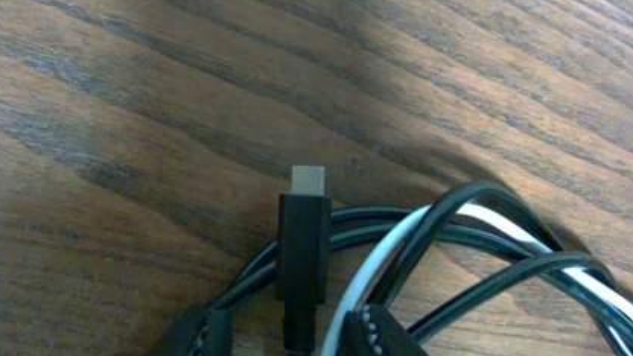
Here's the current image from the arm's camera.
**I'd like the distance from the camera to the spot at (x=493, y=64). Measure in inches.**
5.5

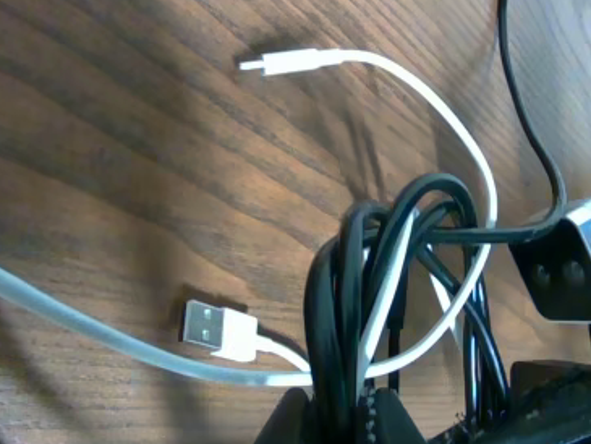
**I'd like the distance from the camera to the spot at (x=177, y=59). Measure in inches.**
5.8

